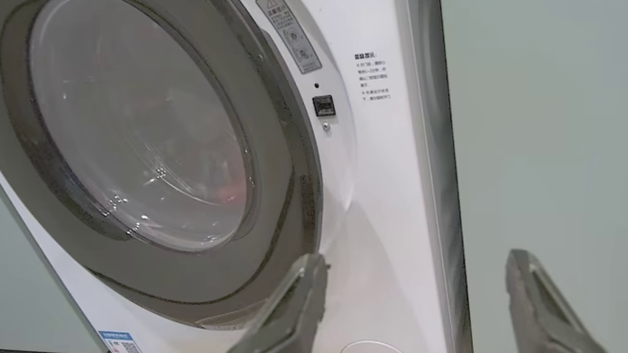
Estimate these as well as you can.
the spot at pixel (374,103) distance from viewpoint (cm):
45
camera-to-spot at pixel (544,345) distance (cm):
7
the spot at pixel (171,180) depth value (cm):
63
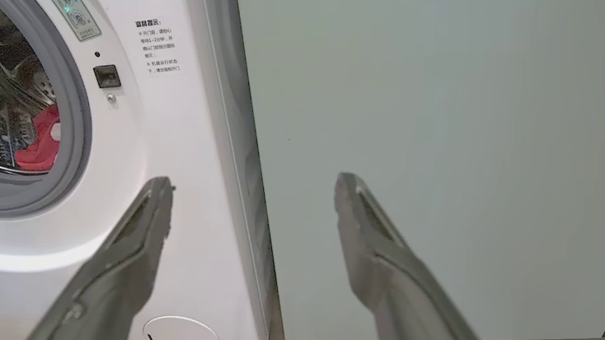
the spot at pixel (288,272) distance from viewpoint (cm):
50
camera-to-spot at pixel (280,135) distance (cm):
39
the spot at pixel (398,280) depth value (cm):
8
